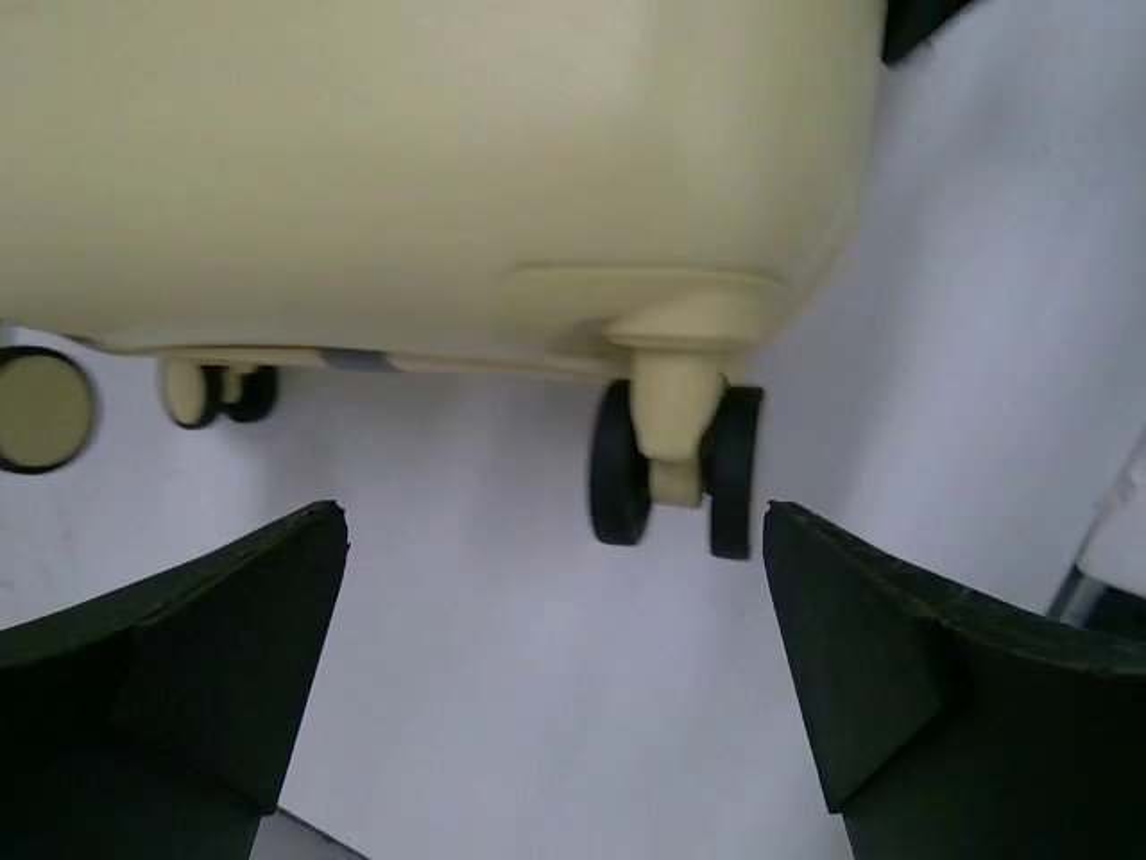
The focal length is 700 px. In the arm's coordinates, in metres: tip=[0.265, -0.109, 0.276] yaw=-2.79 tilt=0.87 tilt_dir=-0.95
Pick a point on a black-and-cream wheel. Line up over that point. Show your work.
Black-and-cream wheel: at (677, 463)
Spot straight below the gripper: (623, 480)
Offset right in the picture ≈ 0.016 m
Offset up in the picture ≈ 0.006 m
Picture right, in the arm's axes = (cos(yaw), sin(yaw)) = (cos(-2.79), sin(-2.79)) = (-0.939, -0.344)
Picture up, in the arm's axes = (-sin(yaw), cos(yaw)) = (0.344, -0.939)
Move = offset right × picture right + offset up × picture up = 0.016 × (-0.939, -0.344) + 0.006 × (0.344, -0.939) = (-0.013, -0.011) m
New position = tip + move = (0.265, -0.109) + (-0.013, -0.011) = (0.252, -0.120) m
Distance to move = √((-0.013)² + (-0.011)²) = 0.017 m
Lined up already (within 0.02 m)? 0.017 < 0.02, so yes
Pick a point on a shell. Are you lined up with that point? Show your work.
Shell: at (430, 162)
Spot straight below the gripper: (623, 480)
Offset right in the picture ≈ -0.036 m
Offset up in the picture ≈ 0.084 m
Picture right, in the arm's axes = (cos(yaw), sin(yaw)) = (cos(-2.79), sin(-2.79)) = (-0.939, -0.344)
Picture up, in the arm's axes = (-sin(yaw), cos(yaw)) = (0.344, -0.939)
Move = offset right × picture right + offset up × picture up = -0.036 × (-0.939, -0.344) + 0.084 × (0.344, -0.939) = (0.063, -0.066) m
New position = tip + move = (0.265, -0.109) + (0.063, -0.066) = (0.328, -0.175) m
Distance to move = √(0.063² + (-0.066)²) = 0.091 m
Lined up (within 0.02 m)? 0.091 ≥ 0.02, so no
